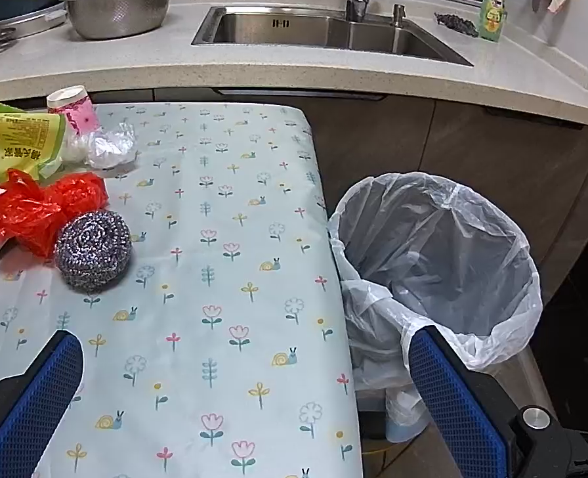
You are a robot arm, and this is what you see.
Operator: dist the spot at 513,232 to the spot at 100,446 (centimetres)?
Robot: 47.2 centimetres or so.
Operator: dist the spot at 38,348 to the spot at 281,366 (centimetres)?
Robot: 19.8 centimetres or so.
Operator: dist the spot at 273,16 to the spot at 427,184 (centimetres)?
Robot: 76.3 centimetres or so.
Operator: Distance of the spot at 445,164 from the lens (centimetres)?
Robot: It's roughly 78.4 centimetres from the lens.
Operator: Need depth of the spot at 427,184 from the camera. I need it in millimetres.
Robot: Depth: 492 millimetres.
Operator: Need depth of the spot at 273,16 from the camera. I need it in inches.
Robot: Around 39.0 inches.
